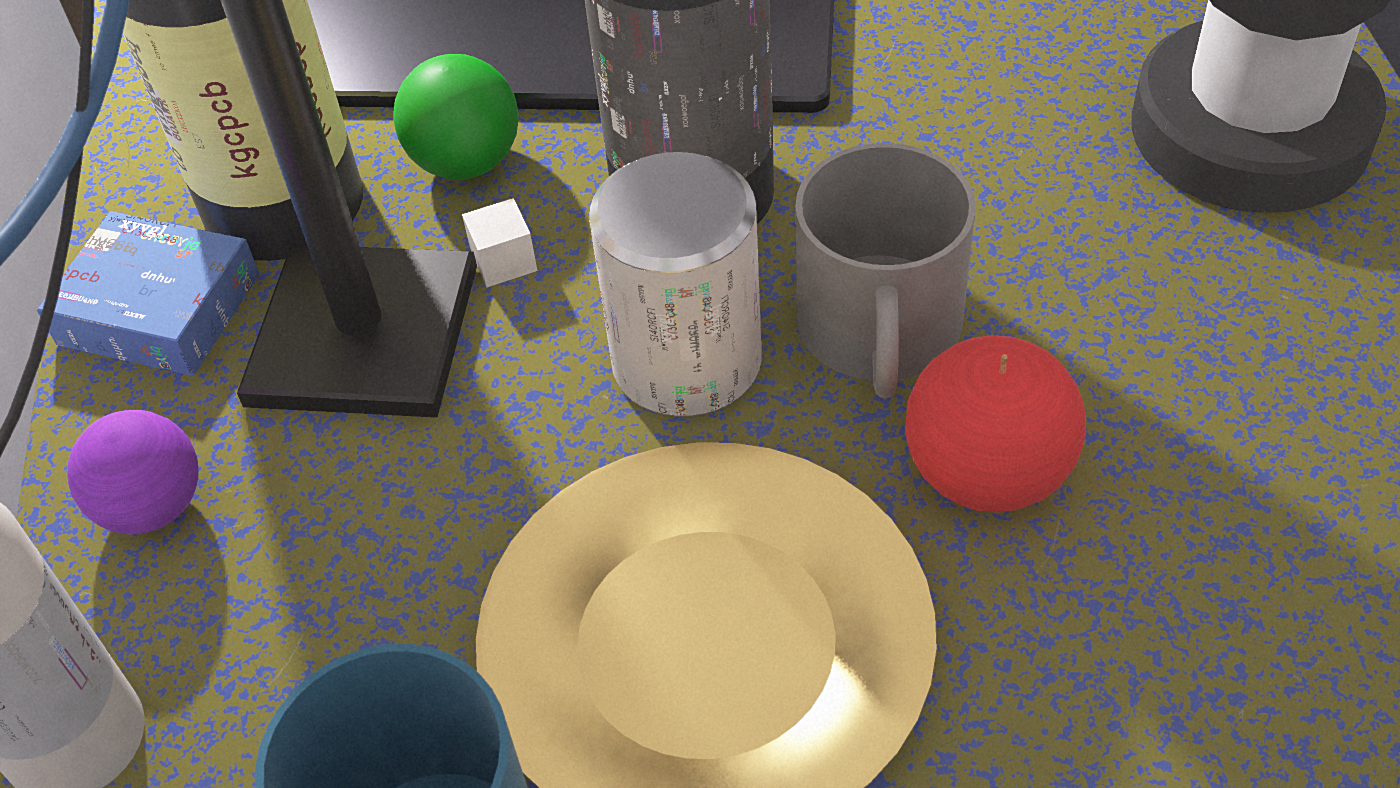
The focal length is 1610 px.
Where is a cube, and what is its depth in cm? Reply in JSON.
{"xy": [500, 242], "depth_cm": 81.3}
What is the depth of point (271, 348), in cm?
79.4
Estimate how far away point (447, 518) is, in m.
0.743
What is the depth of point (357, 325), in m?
0.791
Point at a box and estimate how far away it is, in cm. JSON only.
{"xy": [152, 292], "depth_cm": 80.4}
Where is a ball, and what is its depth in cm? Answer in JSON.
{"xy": [132, 472], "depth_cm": 70.7}
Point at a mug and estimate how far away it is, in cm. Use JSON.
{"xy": [882, 227], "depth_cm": 81.0}
